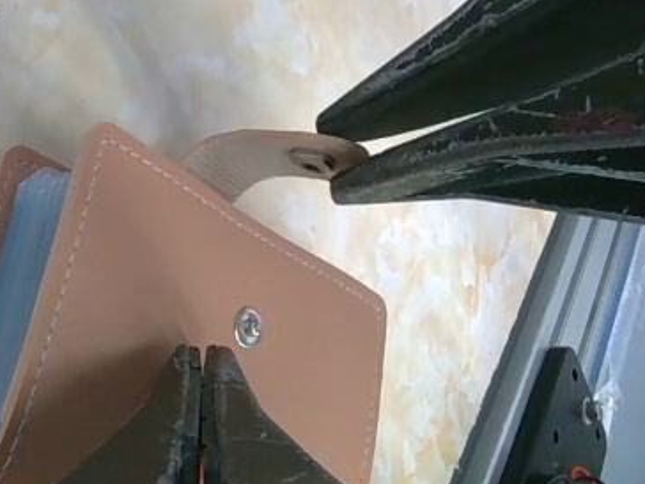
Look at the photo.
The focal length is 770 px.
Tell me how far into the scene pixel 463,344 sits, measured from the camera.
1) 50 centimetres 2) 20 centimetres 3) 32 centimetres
3
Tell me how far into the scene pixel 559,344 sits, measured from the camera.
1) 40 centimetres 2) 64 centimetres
1
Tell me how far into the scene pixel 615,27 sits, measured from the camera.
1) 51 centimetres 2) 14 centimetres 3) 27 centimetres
2
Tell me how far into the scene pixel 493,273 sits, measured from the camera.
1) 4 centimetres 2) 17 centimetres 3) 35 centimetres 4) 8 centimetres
3
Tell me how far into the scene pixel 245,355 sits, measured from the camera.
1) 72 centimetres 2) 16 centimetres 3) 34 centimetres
2
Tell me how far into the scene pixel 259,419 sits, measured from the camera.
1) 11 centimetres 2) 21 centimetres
1
